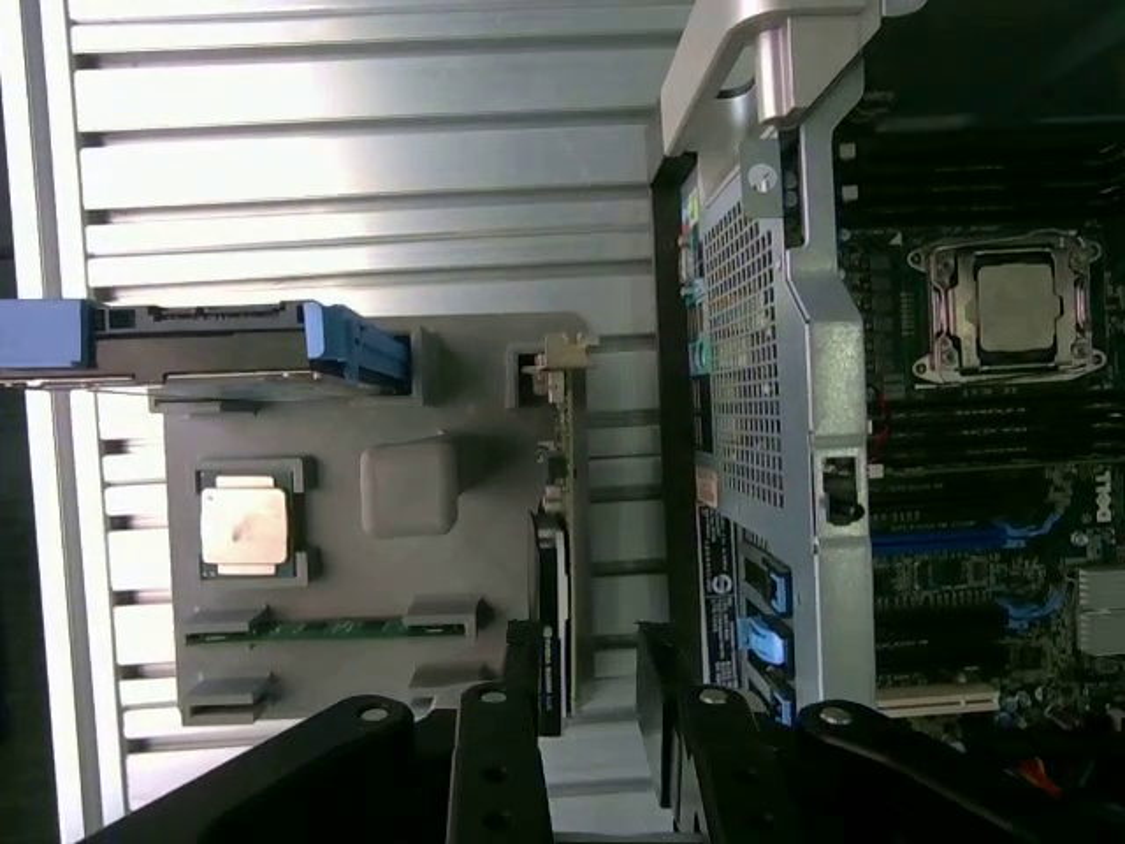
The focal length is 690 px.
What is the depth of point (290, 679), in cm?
36.0
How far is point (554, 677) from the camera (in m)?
0.289
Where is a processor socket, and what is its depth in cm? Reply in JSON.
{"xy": [1009, 298], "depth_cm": 34.5}
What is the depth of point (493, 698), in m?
0.106
